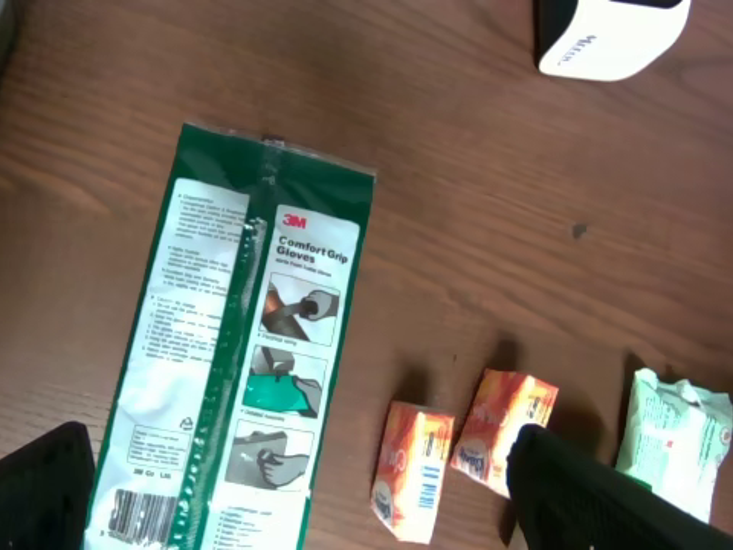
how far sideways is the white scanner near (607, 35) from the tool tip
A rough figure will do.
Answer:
9 in to the right
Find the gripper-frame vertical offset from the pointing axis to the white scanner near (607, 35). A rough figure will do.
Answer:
3 in up
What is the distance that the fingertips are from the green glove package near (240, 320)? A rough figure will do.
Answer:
9 in
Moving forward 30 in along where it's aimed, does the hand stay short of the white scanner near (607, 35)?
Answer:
Nope
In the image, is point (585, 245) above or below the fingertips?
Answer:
Above
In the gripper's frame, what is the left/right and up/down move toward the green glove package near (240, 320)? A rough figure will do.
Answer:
1 in to the left, 4 in down
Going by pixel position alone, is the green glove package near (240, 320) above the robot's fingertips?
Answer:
Yep
